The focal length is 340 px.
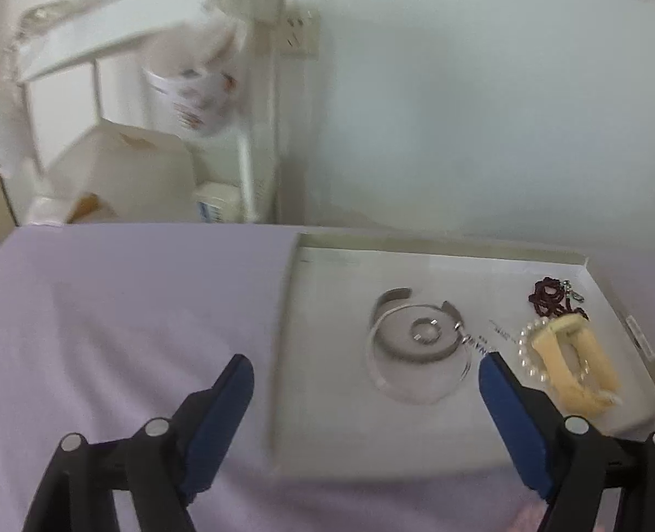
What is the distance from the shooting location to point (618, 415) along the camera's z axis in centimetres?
16.1

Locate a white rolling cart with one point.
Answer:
(151,96)

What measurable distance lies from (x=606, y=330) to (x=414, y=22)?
1.816ft

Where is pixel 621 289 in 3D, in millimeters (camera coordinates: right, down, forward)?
(335, 25, 274)

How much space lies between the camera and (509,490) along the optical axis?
13.9 cm

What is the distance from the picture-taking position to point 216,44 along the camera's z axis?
0.227 m

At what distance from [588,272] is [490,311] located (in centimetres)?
14.2

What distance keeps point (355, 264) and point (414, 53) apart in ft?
1.496

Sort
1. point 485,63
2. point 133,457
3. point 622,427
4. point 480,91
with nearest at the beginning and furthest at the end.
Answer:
1. point 133,457
2. point 622,427
3. point 485,63
4. point 480,91

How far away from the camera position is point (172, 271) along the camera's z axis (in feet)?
0.897

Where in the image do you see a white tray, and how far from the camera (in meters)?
[282,353], 0.204 meters

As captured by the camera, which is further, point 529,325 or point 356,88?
point 356,88

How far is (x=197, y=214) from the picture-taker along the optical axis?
42.6 cm

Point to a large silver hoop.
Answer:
(415, 397)

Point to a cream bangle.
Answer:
(582, 359)

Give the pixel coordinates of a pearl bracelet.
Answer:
(525, 353)

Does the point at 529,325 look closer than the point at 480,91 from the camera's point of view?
Yes

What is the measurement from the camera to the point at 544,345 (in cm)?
19.5

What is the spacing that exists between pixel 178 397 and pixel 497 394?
0.181m

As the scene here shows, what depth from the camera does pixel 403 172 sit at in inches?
25.63

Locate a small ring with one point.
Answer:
[425, 334]

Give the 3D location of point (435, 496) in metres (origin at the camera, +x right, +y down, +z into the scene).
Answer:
(0.054, 0.125, 0.142)

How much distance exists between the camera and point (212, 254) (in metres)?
0.293
